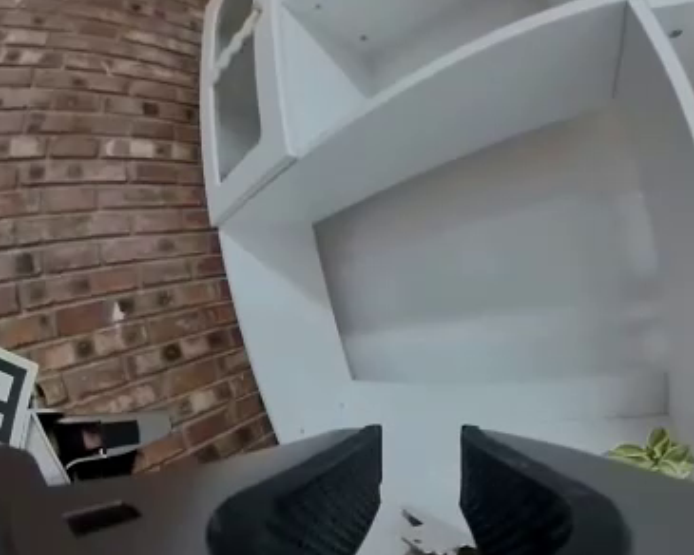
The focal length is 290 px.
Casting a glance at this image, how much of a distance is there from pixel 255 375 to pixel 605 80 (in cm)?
74.5

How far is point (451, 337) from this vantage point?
60.0 centimetres

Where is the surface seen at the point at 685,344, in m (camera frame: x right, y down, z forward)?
(0.365, 0.074, 0.172)

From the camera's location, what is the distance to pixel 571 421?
34.8 cm

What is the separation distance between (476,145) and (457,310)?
1.121 ft

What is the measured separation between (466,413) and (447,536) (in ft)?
0.90

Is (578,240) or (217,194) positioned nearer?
(578,240)

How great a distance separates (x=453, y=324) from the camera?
594 millimetres

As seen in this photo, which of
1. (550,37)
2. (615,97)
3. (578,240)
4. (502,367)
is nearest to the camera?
(550,37)

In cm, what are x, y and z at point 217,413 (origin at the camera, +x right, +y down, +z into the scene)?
(-30.3, 29.8, 61.6)

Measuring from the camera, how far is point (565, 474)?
0.167 ft

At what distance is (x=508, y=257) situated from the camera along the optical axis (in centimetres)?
49.3

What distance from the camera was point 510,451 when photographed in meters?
0.07

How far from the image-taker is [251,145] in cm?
47.6

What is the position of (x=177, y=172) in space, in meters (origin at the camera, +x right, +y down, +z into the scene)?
(-0.411, -0.247, 0.656)

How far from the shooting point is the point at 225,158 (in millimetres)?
544

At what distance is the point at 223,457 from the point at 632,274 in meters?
0.91

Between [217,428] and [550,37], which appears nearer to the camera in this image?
[550,37]

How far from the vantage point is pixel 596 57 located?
0.18 metres

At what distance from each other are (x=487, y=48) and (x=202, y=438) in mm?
801

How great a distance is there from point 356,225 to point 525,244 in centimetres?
42.4

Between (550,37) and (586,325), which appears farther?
(586,325)

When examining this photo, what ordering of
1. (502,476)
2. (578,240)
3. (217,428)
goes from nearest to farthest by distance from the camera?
(502,476), (578,240), (217,428)
